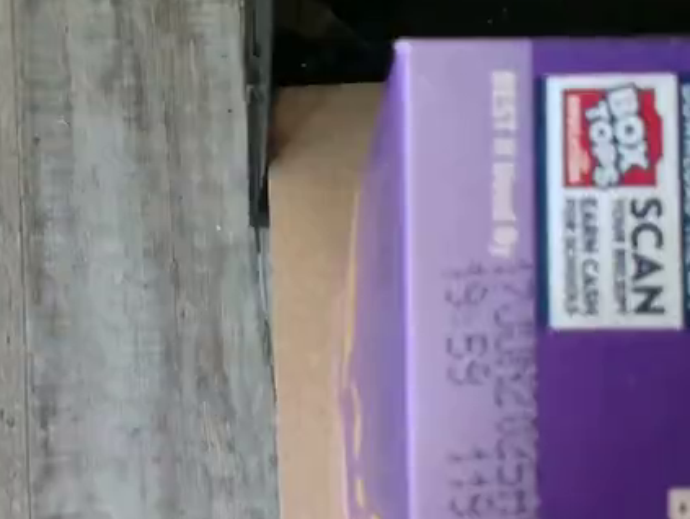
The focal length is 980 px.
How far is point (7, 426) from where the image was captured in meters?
0.35

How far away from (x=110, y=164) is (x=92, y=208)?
1.8 centimetres

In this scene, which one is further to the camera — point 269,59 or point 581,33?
point 581,33

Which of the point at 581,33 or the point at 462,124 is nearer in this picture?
the point at 462,124

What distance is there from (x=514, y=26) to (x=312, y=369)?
0.11 m

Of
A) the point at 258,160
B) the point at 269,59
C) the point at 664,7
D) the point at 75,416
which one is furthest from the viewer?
the point at 75,416

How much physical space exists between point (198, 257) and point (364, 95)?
100 millimetres

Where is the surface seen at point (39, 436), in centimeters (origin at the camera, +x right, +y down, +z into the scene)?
(-11.2, 6.5, 35.3)

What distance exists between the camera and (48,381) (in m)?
0.36

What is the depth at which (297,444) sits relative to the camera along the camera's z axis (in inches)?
11.58

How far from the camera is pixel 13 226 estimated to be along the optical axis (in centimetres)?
36.2

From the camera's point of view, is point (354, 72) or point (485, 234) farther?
point (354, 72)

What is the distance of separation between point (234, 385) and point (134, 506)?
0.187 feet

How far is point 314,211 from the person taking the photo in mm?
301

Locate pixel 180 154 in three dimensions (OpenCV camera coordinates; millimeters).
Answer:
(-63, -40, 373)

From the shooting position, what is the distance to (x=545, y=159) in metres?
0.10

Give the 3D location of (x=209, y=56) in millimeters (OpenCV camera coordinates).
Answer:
(-52, -78, 379)

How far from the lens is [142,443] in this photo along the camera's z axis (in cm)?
35.8

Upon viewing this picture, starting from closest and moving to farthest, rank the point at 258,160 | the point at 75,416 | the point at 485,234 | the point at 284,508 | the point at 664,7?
the point at 485,234, the point at 664,7, the point at 284,508, the point at 258,160, the point at 75,416

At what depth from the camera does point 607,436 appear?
0.330 ft

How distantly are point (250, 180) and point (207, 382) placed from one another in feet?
0.25

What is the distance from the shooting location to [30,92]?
0.37 metres
